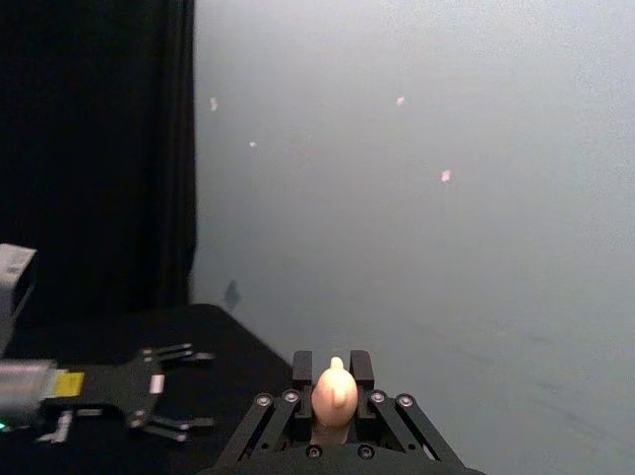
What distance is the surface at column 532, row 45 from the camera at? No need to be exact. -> Approx. 366 mm.
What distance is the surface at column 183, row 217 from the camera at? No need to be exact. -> Approx. 983 mm.
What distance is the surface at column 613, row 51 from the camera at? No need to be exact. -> Approx. 320 mm.
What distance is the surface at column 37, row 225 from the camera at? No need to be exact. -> Approx. 841 mm.
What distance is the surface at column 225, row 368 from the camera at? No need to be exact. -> Approx. 670 mm.
